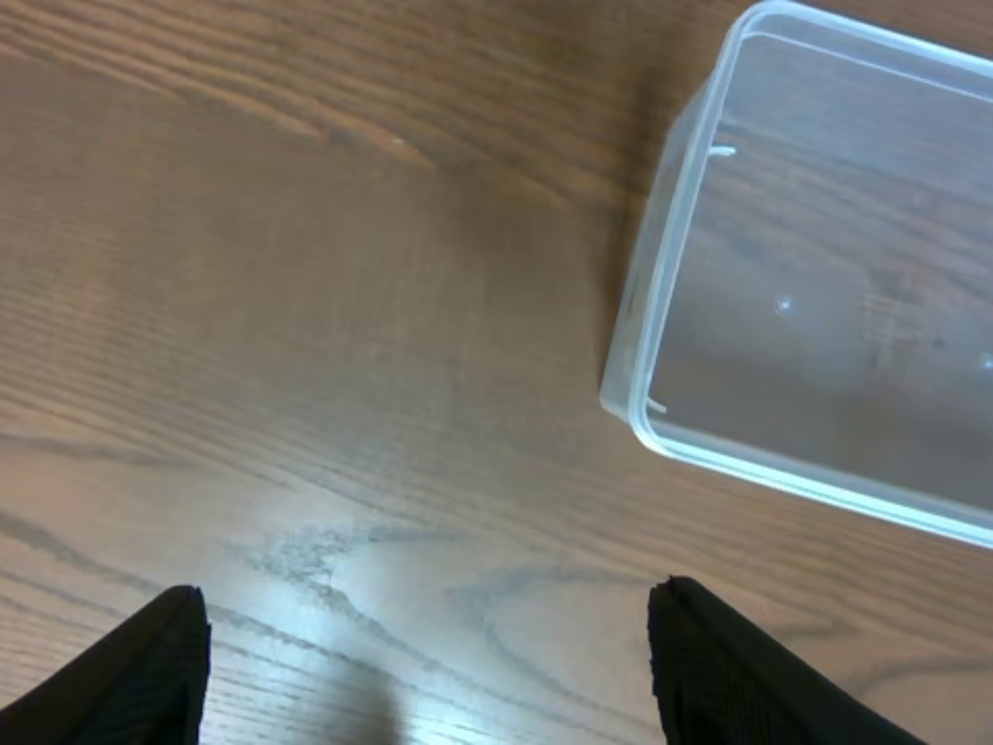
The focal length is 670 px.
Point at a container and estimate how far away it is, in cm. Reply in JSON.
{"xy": [861, 352], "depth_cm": 36.2}
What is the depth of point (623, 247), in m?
0.356
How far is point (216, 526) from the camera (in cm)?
34.6
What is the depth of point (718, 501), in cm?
35.9
